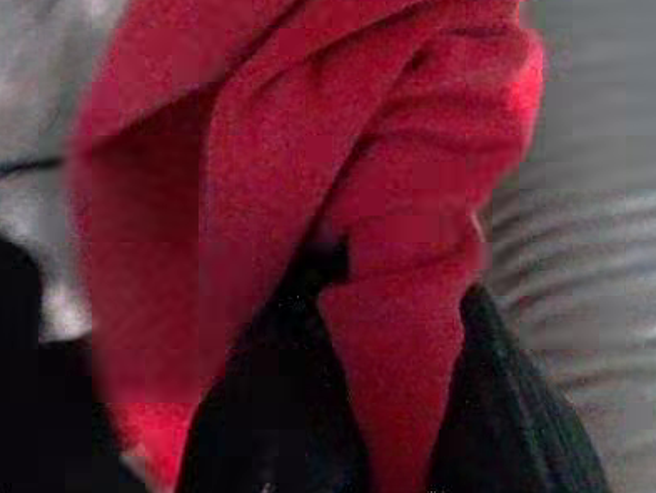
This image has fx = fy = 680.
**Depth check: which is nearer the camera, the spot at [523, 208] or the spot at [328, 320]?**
The spot at [328, 320]

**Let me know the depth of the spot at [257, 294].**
7.9 cm

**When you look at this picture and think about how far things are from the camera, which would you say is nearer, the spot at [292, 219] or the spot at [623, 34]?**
The spot at [292, 219]

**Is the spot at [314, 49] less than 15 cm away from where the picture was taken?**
Yes

